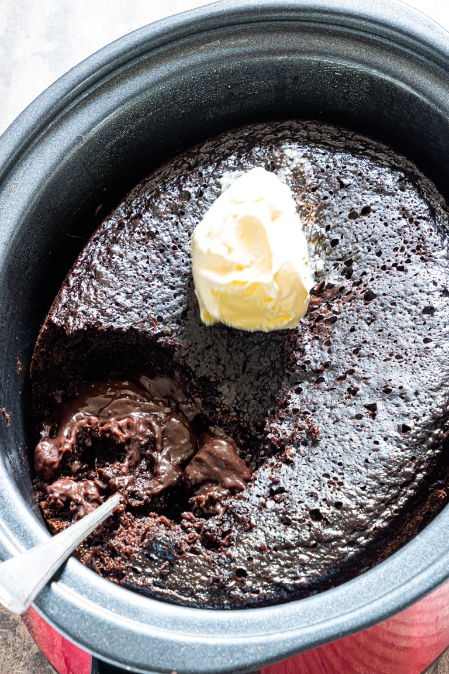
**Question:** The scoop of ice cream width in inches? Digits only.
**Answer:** 2.0

